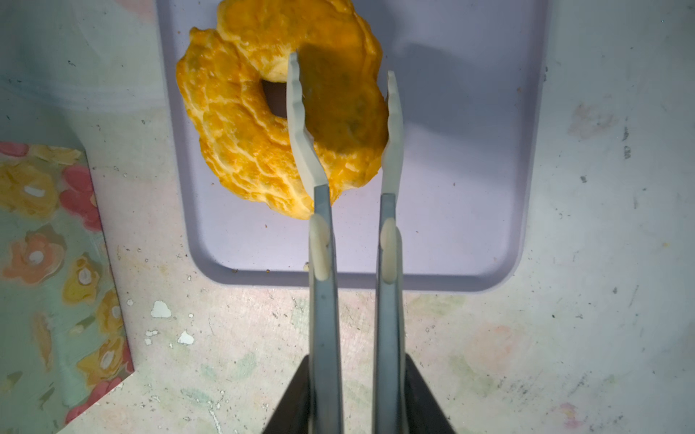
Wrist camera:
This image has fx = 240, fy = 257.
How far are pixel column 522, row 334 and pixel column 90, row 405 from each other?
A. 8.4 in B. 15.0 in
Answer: B.
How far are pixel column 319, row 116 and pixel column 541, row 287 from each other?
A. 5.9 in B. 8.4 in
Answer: B.
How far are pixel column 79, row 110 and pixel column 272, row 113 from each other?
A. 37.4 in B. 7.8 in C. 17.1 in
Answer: B.
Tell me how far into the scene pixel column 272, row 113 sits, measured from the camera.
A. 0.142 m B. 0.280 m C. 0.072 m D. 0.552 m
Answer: A.
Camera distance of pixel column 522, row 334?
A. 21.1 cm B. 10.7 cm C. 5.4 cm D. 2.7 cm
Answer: A.
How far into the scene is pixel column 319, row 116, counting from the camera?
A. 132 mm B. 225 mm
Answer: A.
